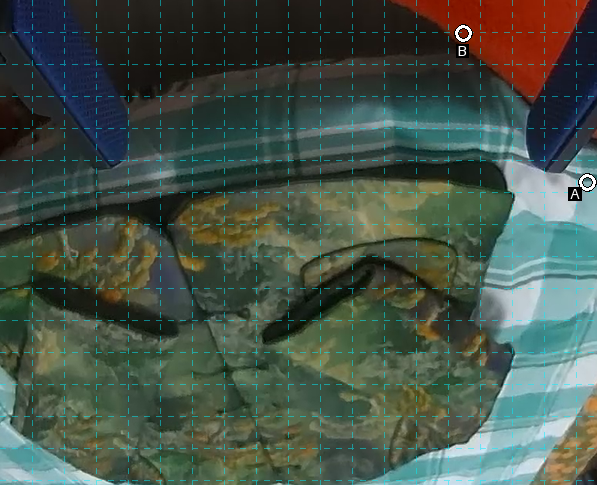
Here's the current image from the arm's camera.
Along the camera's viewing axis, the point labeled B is 11.2 inches out.
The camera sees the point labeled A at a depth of 13.8 inches.
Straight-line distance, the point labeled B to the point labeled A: 6.9 inches.
